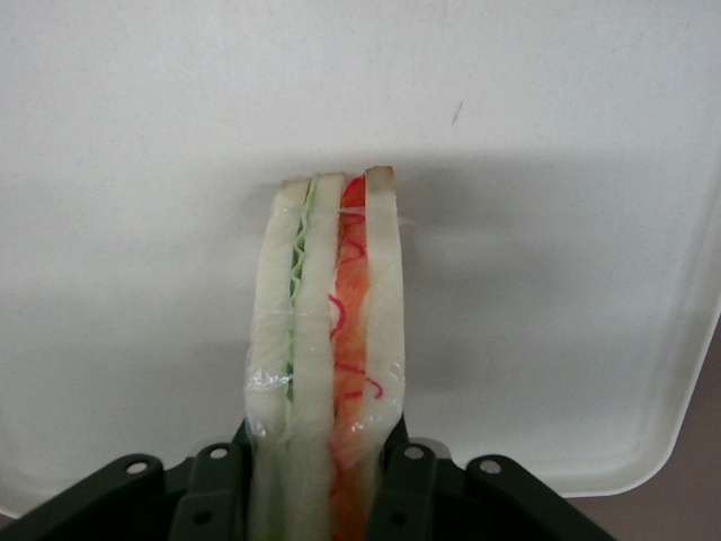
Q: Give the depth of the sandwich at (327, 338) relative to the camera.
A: Approximately 12.7 cm.
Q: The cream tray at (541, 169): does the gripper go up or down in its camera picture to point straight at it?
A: Up.
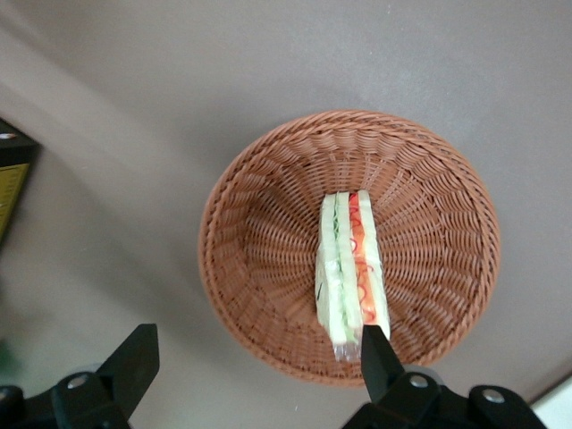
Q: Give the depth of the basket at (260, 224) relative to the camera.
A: Approximately 38.7 cm.
